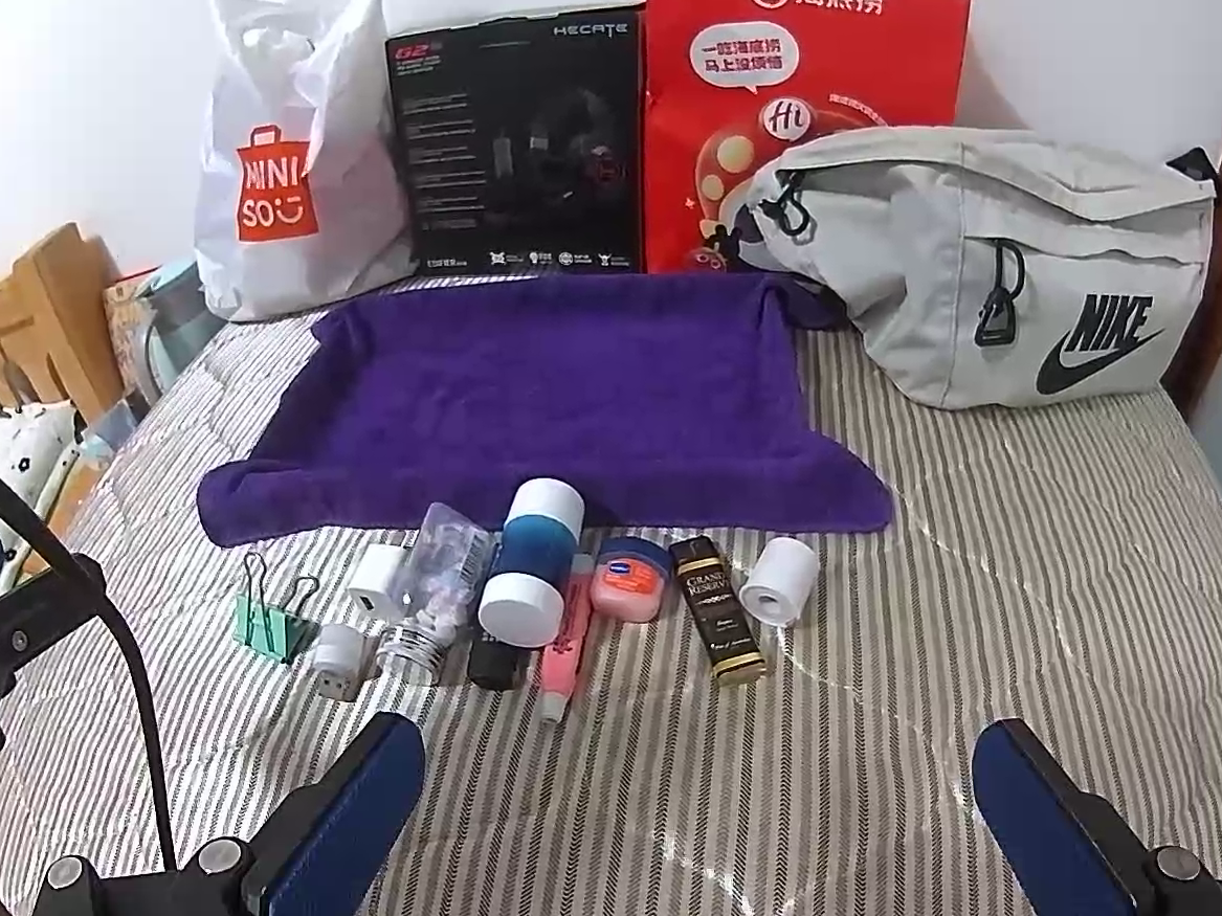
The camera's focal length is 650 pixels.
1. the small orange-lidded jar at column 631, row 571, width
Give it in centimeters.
It's about 3 cm across.
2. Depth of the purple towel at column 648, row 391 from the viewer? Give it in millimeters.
The depth is 406 mm.
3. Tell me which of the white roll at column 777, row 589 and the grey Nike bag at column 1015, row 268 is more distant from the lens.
The farther one is the grey Nike bag.
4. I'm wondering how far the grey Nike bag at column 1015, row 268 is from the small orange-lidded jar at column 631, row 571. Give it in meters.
Looks like 0.28 m.
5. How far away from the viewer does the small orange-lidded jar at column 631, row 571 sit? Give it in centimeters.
Depth: 30 cm.
